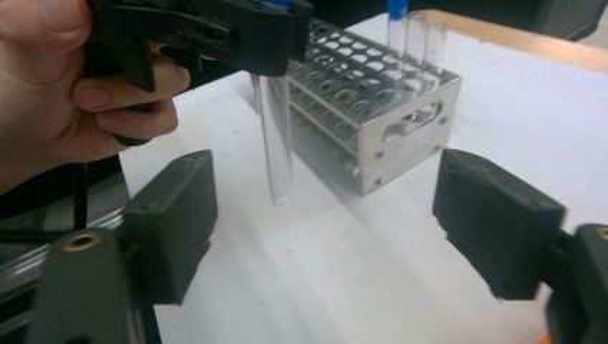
i need the depth for the spot at pixel (578, 202)
Answer:
23.3 centimetres
the spot at pixel (313, 245) or the spot at pixel (169, 112) nearer to camera
Answer:
the spot at pixel (169, 112)
How far into the scene is the spot at pixel (466, 66), counting from the camera?
Answer:
39.5 centimetres
Measure the straight-line distance from the spot at pixel (169, 112) to the spot at pixel (134, 263).
Answer:
15.2 centimetres
